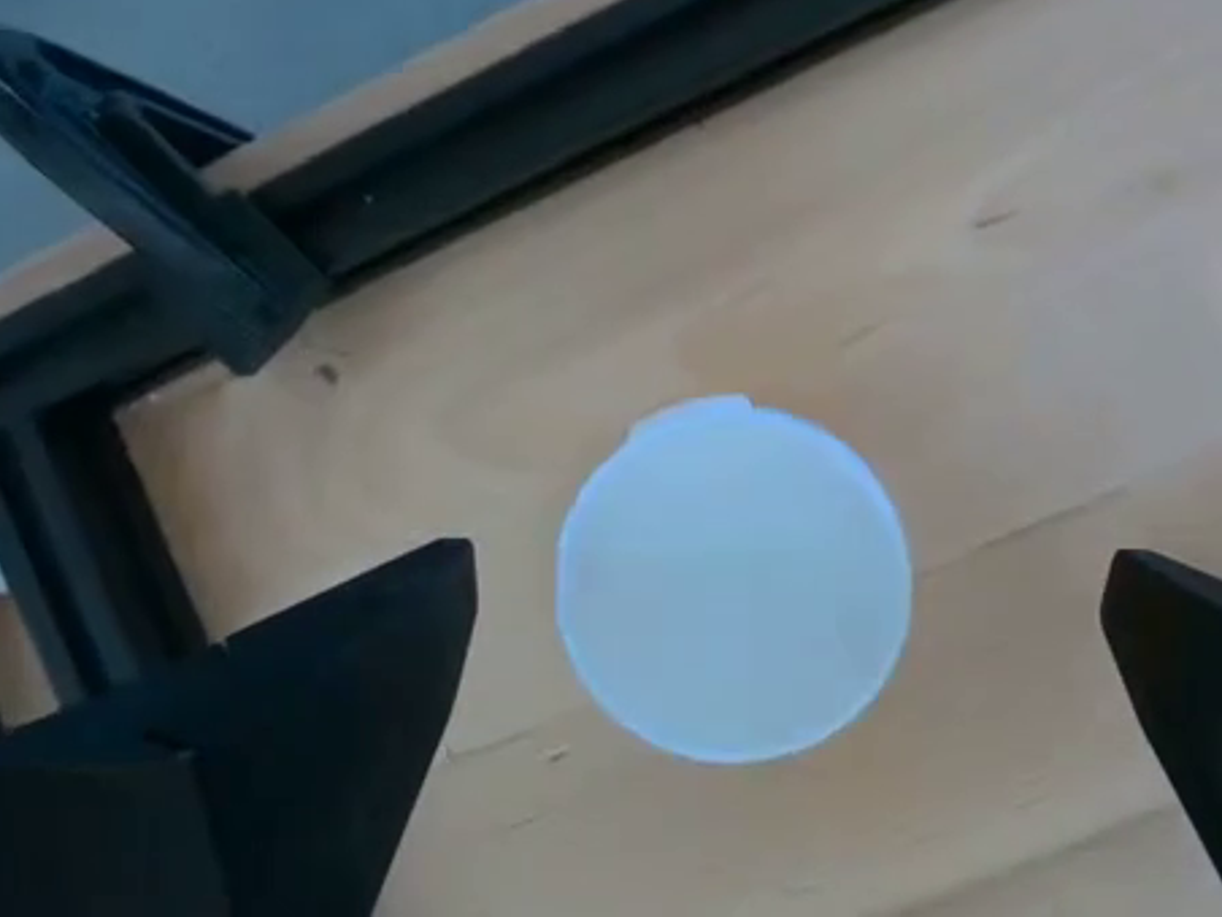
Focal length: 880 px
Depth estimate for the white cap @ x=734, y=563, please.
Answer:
Approximately 10.8 centimetres.
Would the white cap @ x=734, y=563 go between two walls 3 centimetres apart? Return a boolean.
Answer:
false
